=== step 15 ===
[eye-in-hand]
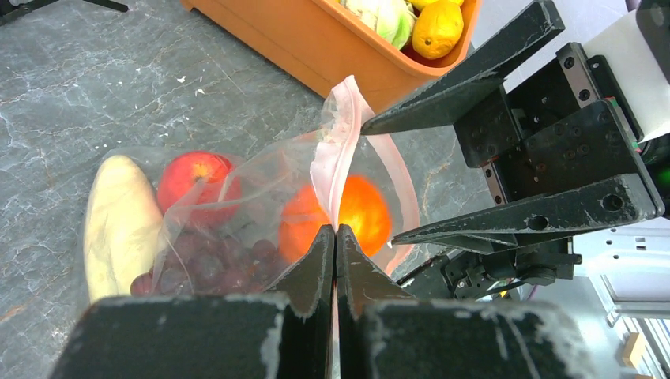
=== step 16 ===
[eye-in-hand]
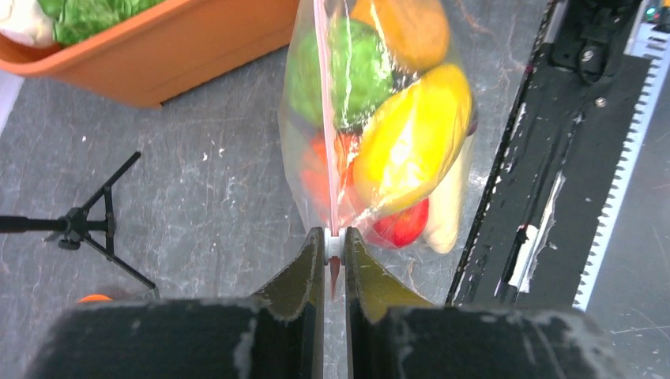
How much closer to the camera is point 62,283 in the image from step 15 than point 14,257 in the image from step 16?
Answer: 0.187 m
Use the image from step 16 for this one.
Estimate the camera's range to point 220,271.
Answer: 0.435 m
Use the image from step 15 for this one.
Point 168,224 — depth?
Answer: 0.305 m
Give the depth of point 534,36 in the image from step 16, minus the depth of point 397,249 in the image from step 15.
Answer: 0.163 m
